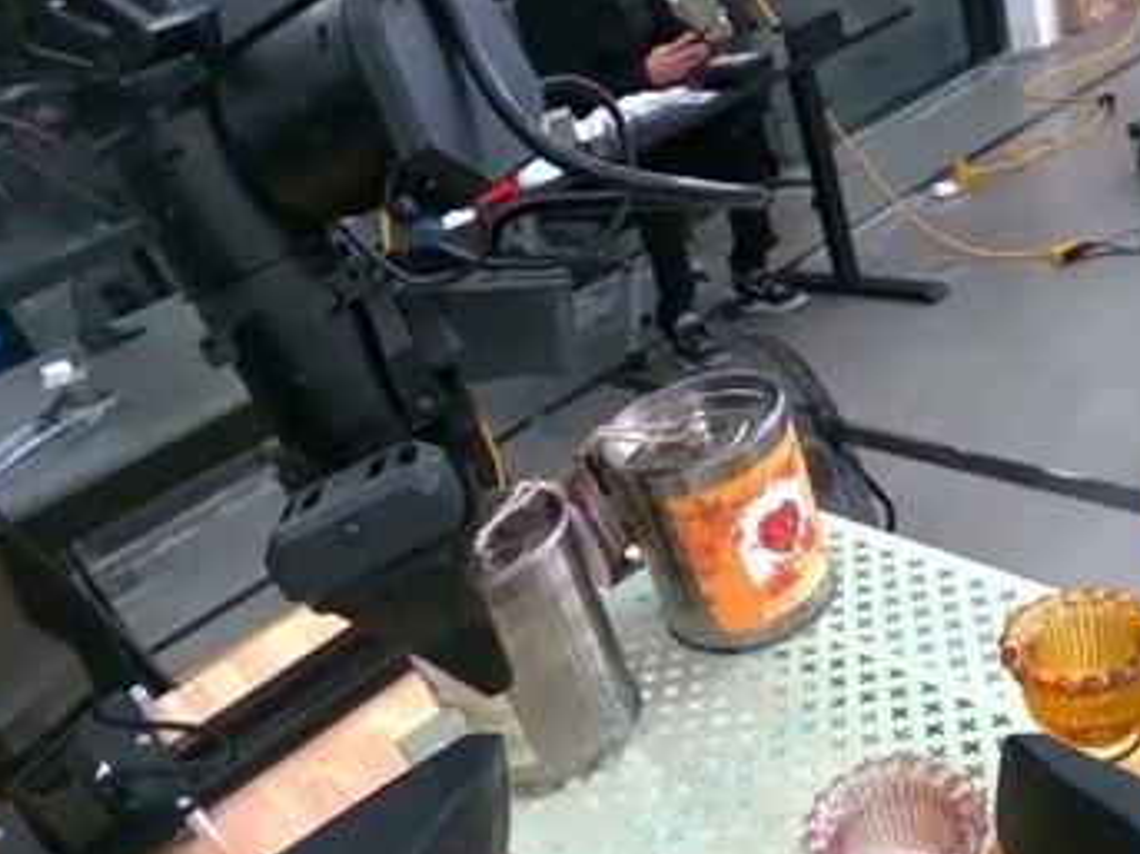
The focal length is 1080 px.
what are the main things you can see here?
robot arm, two metal cans, ribbed glass cups, patterned table, person at a desk
gripper aperture needed for the orange label near (719,503), in inches?
2.3
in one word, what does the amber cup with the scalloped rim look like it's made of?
glass
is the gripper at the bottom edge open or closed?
open
